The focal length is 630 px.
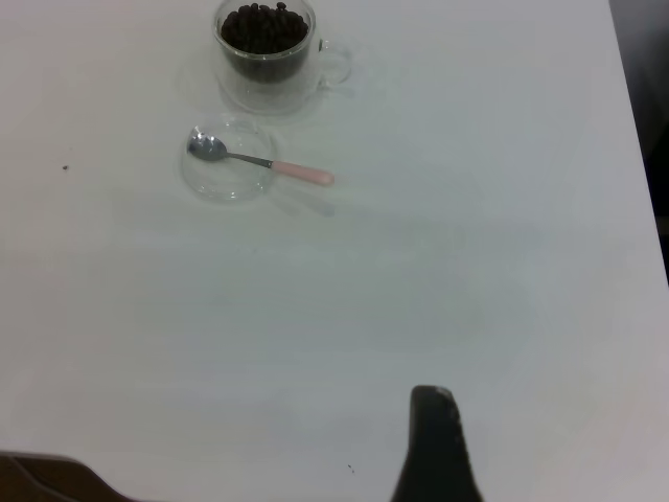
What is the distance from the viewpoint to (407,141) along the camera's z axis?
57.9 centimetres

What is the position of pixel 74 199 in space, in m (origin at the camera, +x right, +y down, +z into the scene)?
(-0.214, -0.049, 0.539)

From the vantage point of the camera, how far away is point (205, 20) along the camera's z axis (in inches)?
25.46

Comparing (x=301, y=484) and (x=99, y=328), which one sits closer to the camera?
(x=301, y=484)

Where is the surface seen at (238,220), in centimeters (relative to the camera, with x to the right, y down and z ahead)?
(-7.6, -3.1, 53.4)

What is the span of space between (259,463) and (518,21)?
1.651 ft

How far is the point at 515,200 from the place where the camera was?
550 mm

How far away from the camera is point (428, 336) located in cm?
48.8

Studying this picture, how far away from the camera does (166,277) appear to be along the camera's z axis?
0.506 meters

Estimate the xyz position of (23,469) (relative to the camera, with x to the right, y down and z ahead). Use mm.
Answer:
(-206, 143, 433)

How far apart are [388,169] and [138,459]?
309 millimetres

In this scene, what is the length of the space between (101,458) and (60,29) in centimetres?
42.7

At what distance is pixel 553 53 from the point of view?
2.085ft

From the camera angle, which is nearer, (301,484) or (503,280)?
(301,484)

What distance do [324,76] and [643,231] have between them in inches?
12.49

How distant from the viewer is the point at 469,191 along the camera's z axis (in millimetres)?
553

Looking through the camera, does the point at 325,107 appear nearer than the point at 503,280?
No

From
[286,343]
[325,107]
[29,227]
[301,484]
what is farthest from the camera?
[325,107]

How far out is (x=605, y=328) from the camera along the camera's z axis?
494 millimetres

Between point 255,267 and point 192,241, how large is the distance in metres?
0.058

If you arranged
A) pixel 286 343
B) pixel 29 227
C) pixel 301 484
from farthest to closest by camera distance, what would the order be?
pixel 29 227 > pixel 286 343 > pixel 301 484

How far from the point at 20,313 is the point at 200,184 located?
0.570 ft

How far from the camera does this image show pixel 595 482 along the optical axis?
17.29 inches
